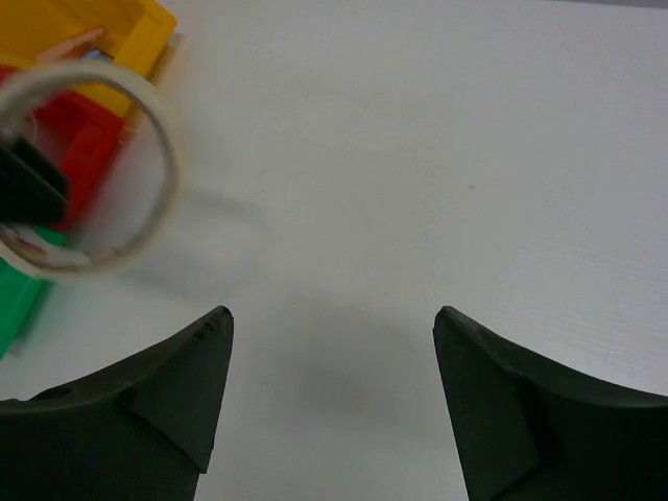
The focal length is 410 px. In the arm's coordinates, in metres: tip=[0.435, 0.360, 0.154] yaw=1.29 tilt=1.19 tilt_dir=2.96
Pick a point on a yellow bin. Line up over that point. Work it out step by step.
Yellow bin: pixel (140, 26)
Going straight down, the gripper lands at: (391, 356)
Gap right in the image: about -0.220 m
Gap up in the image: about 0.313 m
Image right, in the arm's axes = (cos(yaw), sin(yaw)) = (cos(1.29), sin(1.29)) = (0.277, 0.961)
Image up, in the arm's axes = (-sin(yaw), cos(yaw)) = (-0.961, 0.277)
Move = gap right * image right + gap up * image up = -0.220 * (0.277, 0.961) + 0.313 * (-0.961, 0.277) = (-0.362, -0.125) m
Target = tip + move = (0.435, 0.360) + (-0.362, -0.125) = (0.073, 0.235) m
Distance to move = sqrt((-0.362)^2 + (-0.125)^2) = 0.383 m
Lined up already (within 0.02 m)? 0.383 >= 0.02, so no
